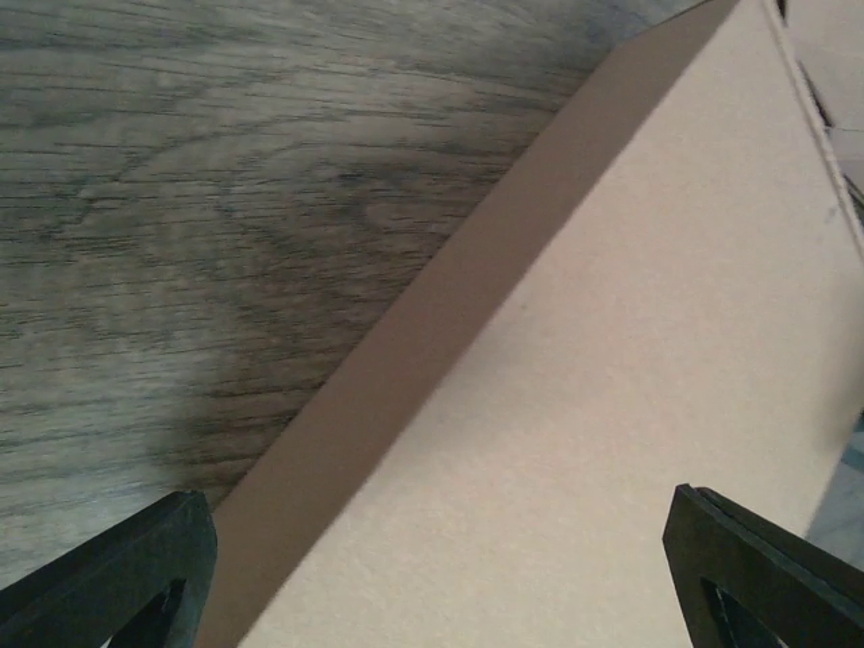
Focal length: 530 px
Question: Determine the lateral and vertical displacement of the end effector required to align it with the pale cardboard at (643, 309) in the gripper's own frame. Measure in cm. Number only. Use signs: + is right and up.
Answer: 6.1, 1.0

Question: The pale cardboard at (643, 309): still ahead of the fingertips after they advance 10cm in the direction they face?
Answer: No

